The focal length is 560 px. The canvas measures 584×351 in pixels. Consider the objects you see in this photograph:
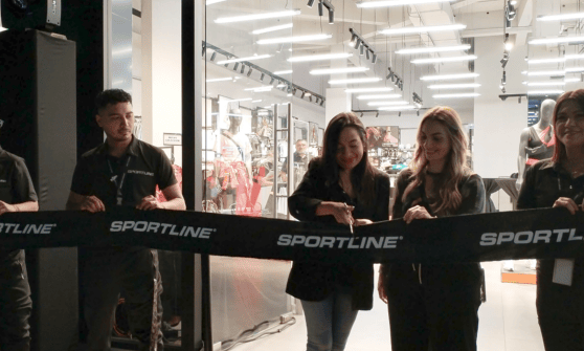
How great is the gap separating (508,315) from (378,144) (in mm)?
12103

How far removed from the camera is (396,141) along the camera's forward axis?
1751 centimetres

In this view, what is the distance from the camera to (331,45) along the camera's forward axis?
17.4 meters

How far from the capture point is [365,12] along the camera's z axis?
1458cm

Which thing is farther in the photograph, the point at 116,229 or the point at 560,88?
the point at 560,88

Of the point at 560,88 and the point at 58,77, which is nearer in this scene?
the point at 58,77

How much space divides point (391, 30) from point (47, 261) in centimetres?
854

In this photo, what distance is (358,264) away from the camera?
2226 mm

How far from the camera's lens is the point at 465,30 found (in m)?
16.0

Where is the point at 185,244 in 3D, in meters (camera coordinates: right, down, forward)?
(-0.46, 0.30, 2.37)

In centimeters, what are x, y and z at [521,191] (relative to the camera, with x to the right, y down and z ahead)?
(89, 6, 226)

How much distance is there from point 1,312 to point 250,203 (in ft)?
7.26

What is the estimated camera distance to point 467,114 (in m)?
24.7

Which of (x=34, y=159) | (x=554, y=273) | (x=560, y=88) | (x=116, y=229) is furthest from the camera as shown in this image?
(x=560, y=88)

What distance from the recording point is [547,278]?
211 cm

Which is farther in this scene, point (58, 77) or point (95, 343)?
point (58, 77)

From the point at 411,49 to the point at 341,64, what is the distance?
23.6 ft

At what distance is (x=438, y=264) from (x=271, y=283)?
129 inches

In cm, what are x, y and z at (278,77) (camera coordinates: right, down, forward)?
(-12, -85, 484)

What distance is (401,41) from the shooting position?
18134 millimetres

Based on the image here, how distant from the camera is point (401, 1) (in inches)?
332

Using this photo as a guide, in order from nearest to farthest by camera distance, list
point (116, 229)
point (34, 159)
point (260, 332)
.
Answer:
point (116, 229) < point (34, 159) < point (260, 332)

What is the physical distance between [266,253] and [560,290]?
1087mm
